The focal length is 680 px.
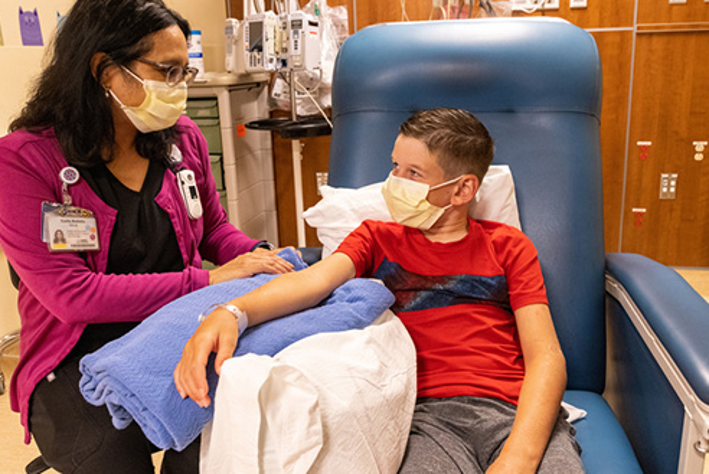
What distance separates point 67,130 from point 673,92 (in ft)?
9.23

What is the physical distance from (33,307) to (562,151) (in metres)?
1.10

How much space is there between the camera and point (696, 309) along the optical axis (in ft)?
3.55

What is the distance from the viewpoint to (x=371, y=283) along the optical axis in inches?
45.9

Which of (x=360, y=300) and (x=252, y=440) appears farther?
(x=360, y=300)

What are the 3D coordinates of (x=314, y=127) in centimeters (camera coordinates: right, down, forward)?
(-17, -46, 283)

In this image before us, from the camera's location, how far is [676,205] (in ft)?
10.6

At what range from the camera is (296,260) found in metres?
1.36

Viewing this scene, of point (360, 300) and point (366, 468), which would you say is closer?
point (366, 468)

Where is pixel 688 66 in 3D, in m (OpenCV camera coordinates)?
(1.52, -0.77, 3.10)

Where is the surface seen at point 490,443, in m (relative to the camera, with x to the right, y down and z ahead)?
(0.21, 0.32, 1.07)

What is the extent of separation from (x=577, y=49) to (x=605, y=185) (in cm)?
201

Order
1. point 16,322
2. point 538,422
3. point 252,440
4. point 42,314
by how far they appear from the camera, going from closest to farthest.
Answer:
point 252,440, point 538,422, point 42,314, point 16,322

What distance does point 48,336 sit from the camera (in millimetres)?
1236

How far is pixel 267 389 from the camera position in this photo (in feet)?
2.84

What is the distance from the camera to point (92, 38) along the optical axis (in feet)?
4.02

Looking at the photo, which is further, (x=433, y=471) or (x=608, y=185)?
(x=608, y=185)

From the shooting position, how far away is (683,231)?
3.27 meters

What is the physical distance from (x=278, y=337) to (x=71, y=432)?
0.43 meters

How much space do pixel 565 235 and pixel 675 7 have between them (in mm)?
2192

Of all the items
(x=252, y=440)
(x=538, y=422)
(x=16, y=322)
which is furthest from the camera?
(x=16, y=322)

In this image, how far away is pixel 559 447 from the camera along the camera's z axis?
3.43ft

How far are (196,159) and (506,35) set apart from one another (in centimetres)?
73
